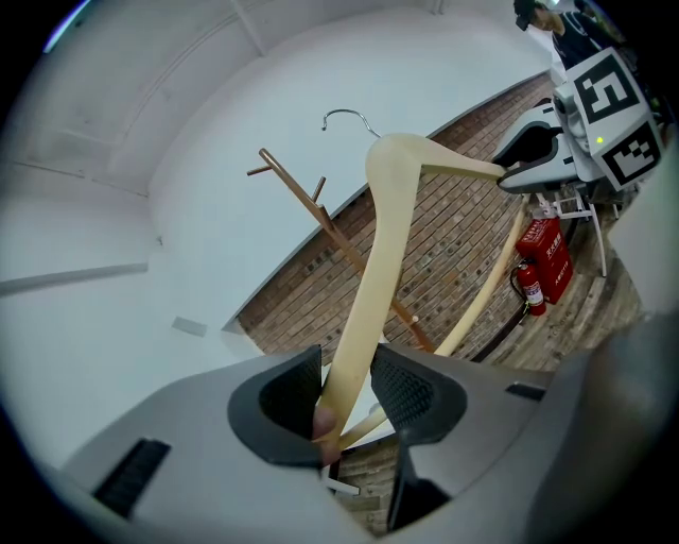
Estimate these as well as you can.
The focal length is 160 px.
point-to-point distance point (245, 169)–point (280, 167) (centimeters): 50.2
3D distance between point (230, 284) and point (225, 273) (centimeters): 7.3
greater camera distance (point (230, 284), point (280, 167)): point (230, 284)
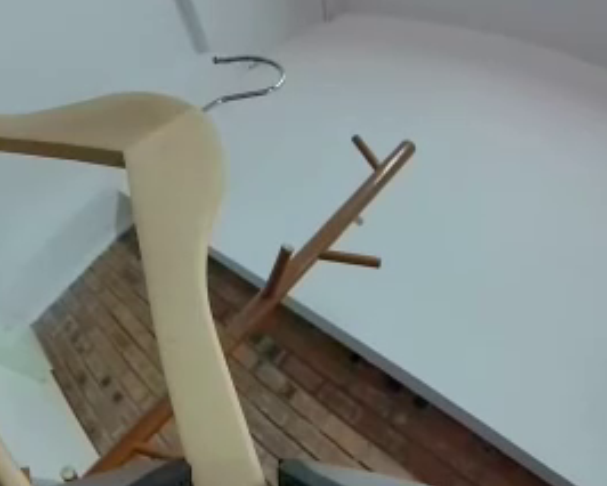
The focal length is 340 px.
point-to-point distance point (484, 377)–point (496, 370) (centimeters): 2.8
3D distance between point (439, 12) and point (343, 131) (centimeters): 107.6
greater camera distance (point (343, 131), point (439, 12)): point (439, 12)
